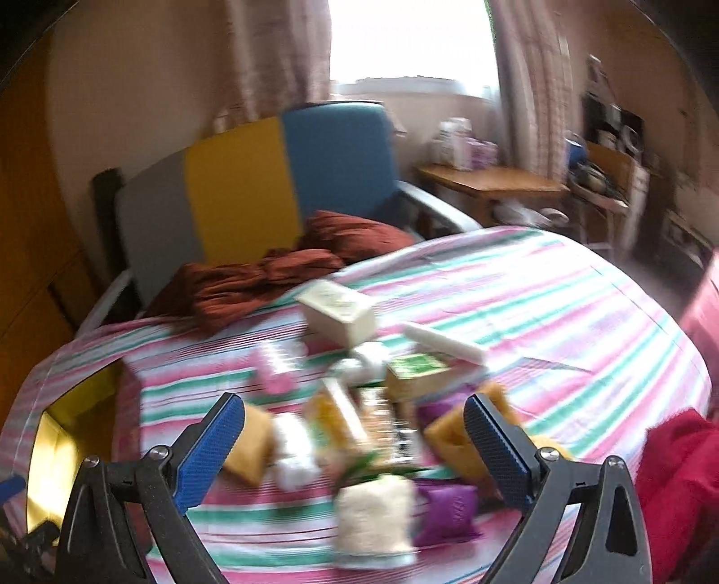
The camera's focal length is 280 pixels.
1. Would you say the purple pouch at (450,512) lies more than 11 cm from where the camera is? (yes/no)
yes
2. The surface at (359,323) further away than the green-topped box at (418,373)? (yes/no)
yes
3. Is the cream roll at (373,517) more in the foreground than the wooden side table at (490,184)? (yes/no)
yes
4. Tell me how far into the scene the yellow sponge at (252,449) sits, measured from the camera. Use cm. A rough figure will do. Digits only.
21
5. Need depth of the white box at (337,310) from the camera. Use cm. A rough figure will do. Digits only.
33
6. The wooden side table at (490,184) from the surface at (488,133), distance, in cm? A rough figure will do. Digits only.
64
